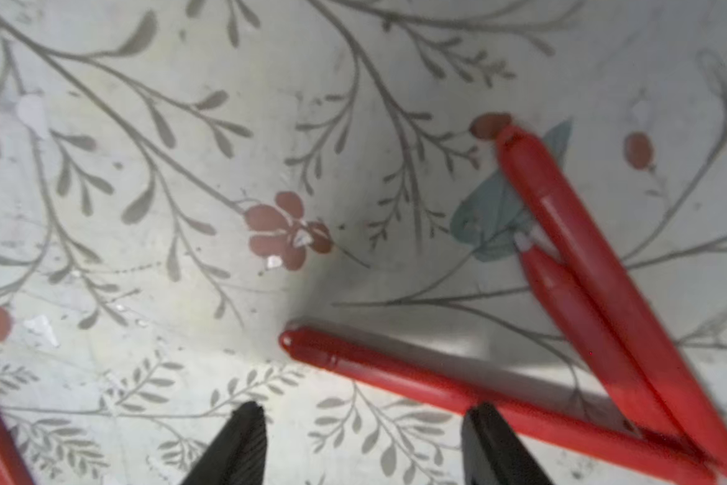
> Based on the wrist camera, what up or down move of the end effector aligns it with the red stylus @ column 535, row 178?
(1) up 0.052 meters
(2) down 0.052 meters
(1) up 0.052 meters
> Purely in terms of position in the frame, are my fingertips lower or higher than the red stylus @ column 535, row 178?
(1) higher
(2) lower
(2) lower
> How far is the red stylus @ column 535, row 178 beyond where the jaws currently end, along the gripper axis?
0.014 meters
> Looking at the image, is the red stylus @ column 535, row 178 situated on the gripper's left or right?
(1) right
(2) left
(1) right
